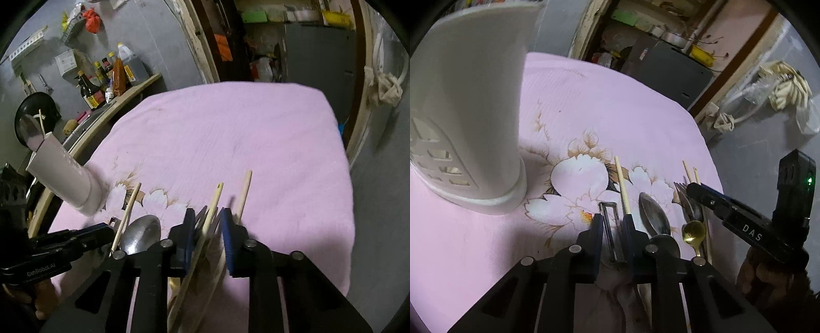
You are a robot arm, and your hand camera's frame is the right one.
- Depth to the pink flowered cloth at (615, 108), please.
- 22.3 centimetres
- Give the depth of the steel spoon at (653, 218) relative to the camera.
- 14.7 centimetres
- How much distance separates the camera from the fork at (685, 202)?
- 18.6 centimetres
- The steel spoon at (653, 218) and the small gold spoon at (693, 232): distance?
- 5.5 centimetres
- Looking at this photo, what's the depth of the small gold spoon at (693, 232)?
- 15.3 centimetres
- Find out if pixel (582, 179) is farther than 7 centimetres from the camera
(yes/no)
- Yes
